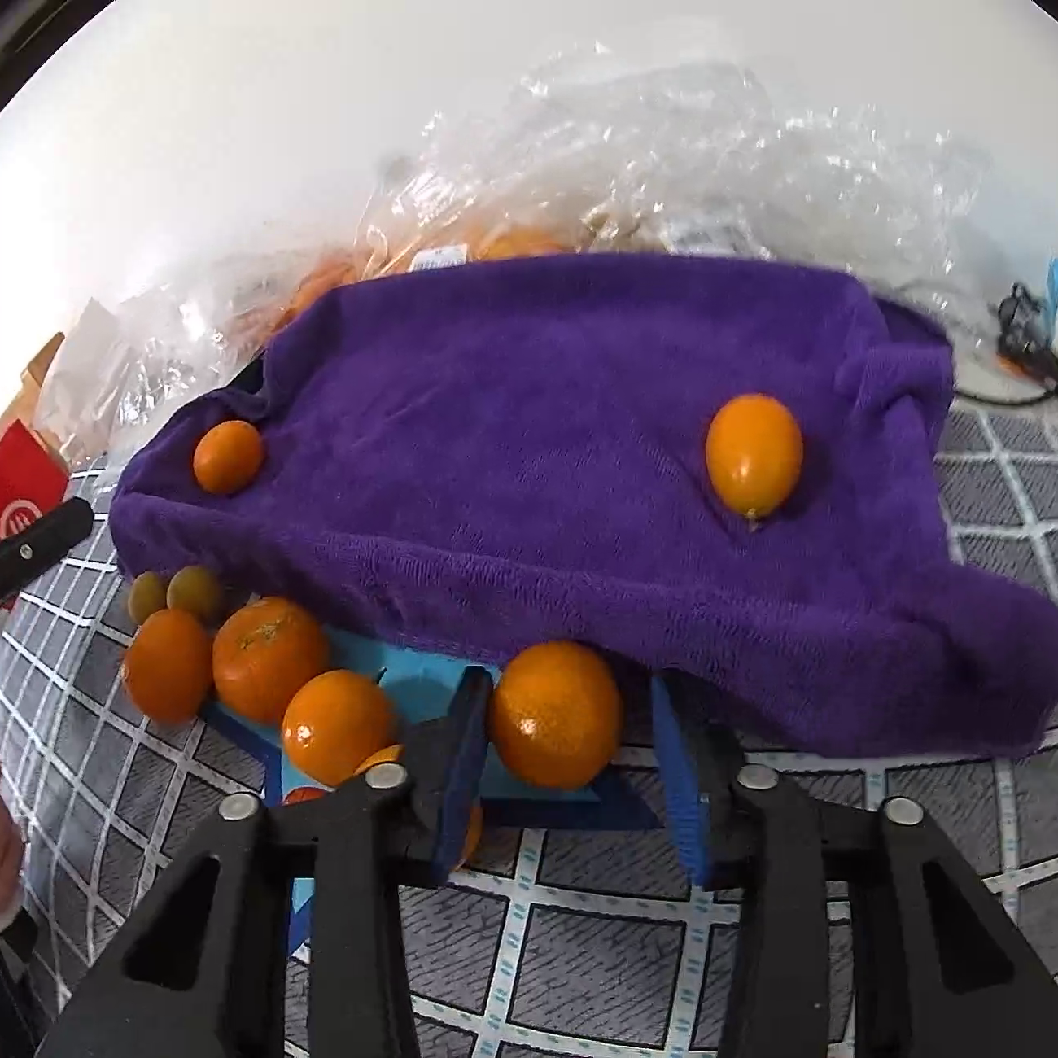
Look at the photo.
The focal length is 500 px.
Moving a pointer leftward across the image, is the large orange seen at x=554, y=706 reached after the oval orange fruit seen at x=754, y=439? Return JSON.

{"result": "yes"}

Does a band rising from the image's bottom edge touch the oval orange fruit seen at x=754, y=439 before it touches the large orange seen at x=554, y=706? Return JSON.

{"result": "no"}

If the large orange seen at x=554, y=706 tows the oval orange fruit seen at x=754, y=439 behind it, which way is the pair heading in the image, left or right? Return JSON.

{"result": "left"}

A helper must lay a rope straight from the camera to one object. Which requires the shortest rope, the round orange seen at x=229, y=453 or the large orange seen at x=554, y=706? Return JSON.

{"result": "the large orange"}

